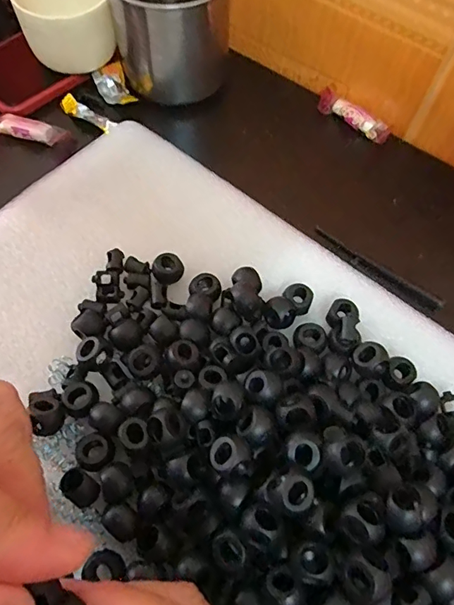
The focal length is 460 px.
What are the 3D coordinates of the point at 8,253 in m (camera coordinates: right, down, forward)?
(-0.130, -0.029, 0.275)

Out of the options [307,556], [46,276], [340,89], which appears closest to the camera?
[307,556]

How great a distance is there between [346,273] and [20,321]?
188 millimetres

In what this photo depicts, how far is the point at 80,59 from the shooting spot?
0.336 meters

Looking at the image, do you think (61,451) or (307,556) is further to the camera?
(61,451)

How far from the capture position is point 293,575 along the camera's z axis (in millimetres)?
182

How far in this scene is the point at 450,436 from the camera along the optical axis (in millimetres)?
219

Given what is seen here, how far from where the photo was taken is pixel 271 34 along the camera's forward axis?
0.360 m

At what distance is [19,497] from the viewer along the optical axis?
4.66 inches

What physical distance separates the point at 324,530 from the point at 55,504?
121mm

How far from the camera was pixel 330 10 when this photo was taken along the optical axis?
0.317 meters

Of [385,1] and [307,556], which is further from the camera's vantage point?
[385,1]

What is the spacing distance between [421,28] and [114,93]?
0.714ft

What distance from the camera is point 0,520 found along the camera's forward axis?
110 mm

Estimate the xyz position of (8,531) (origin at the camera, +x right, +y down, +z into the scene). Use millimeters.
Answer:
(-52, 54, 110)

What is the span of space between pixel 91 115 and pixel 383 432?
289 mm

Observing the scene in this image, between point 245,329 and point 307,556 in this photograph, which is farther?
point 245,329

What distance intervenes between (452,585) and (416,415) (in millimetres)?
71

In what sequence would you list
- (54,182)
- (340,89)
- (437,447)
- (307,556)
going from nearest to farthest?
(307,556) < (437,447) < (54,182) < (340,89)

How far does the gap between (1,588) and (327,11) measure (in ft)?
1.183

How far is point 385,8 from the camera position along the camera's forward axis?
0.957 feet

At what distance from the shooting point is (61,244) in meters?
0.280

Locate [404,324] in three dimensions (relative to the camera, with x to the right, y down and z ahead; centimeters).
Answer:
(10.1, 1.2, 26.5)
